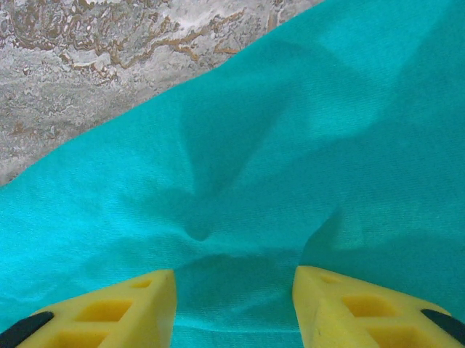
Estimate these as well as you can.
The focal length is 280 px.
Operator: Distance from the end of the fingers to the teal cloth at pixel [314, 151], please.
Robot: roughly 49 millimeters
